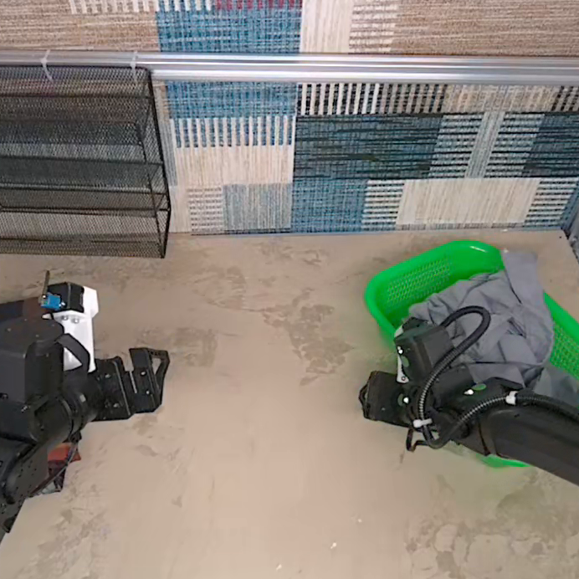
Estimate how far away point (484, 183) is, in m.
1.199
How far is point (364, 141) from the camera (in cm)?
112.5
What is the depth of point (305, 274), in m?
1.184
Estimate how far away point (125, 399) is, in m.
0.639
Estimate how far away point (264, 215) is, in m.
1.240
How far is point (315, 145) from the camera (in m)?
1.126
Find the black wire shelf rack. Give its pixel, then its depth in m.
(91, 179), 1.168 m
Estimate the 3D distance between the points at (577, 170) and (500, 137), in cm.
17.9
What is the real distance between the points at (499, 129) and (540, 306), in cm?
33.5
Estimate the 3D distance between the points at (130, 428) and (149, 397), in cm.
35.2
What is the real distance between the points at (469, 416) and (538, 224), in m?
0.766
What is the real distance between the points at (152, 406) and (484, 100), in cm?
78.2
